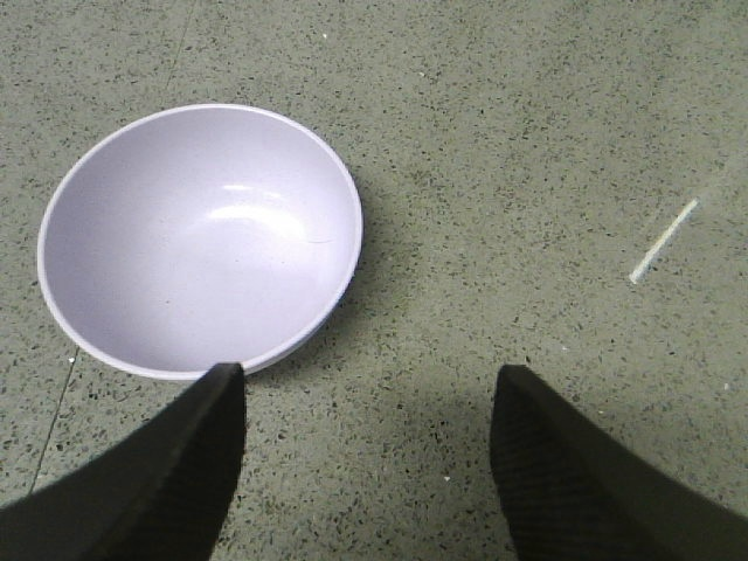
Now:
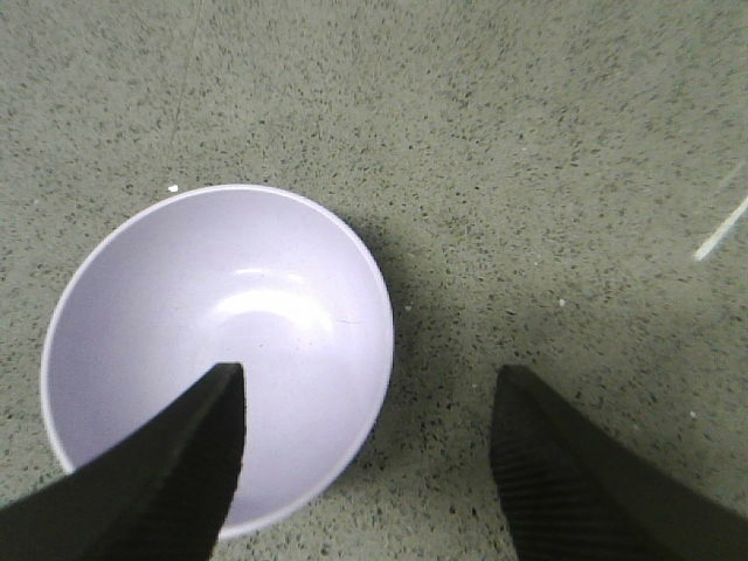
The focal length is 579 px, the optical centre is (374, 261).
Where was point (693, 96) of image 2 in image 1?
[628, 93]
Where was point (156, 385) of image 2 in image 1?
[138, 279]
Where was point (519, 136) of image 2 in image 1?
[480, 111]
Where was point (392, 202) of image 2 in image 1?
[364, 154]
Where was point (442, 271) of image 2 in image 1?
[405, 214]
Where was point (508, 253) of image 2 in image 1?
[464, 203]
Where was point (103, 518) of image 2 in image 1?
on the gripper
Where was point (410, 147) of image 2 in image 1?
[384, 111]
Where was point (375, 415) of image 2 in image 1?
[342, 293]
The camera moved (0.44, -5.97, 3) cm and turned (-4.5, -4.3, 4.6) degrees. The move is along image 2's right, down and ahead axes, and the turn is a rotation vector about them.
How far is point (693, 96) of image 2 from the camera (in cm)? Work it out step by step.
Same point in image 1: (628, 93)
Lens distortion: small
Without the rotation = (628, 93) rotated by (4.5, 4.3, -4.6) degrees = (673, 12)
Disparity in y = 12 − 96 = -84 px
Pixels from centre = 12 − 261 = -249 px
Depth = (focal length × move down − pixels from centre × move ahead) ÷ disparity = (579 × (-5.97) − (-249) × 3) ÷ (-84) = (-3456.63 − (-747)) ÷ (-84) = -2709.63 ÷ (-84) = 32.3 cm
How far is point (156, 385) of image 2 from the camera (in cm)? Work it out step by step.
Same point in image 1: (138, 279)
Lens distortion: small
Without the rotation = (138, 279) rotated by (4.5, 4.3, -4.6) degrees = (188, 250)
Disparity in y = 250 − 385 = -135 px
Pixels from centre = 250 − 261 = -11 px
Depth = (focal length × move down − pixels from centre × move ahead) ÷ disparity = (579 × (-5.97) − (-11) × 3) ÷ (-135) = (-3456.63 − (-33)) ÷ (-135) = -3423.63 ÷ (-135) = 25.4 cm
